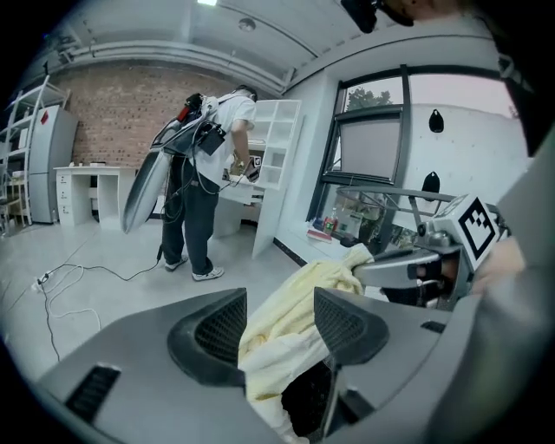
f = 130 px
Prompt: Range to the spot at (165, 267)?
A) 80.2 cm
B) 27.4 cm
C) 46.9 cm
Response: A) 80.2 cm

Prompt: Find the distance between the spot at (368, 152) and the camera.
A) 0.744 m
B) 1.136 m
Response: B) 1.136 m

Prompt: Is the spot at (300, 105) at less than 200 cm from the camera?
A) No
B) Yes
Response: B) Yes

